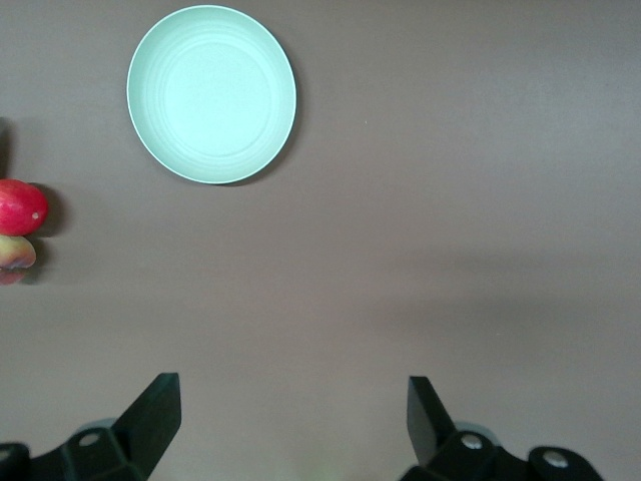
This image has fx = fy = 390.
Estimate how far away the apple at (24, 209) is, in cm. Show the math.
True size ≈ 7.2 cm
Edge pixels: (24, 182), (24, 234)
Size in the image = 234 - 182 = 52 px
Distance = focal length * true size / size in the image = 390 * 7.2 / 52 = 54.0 cm
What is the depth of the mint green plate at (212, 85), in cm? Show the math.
True size ≈ 22.6 cm
Edge pixels: (127, 94), (295, 94)
Size in the image = 295 - 127 = 168 px
Distance = focal length * true size / size in the image = 390 * 22.6 / 168 = 52.5 cm
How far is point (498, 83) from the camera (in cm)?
52.3
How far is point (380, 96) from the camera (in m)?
0.53
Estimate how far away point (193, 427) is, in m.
0.64
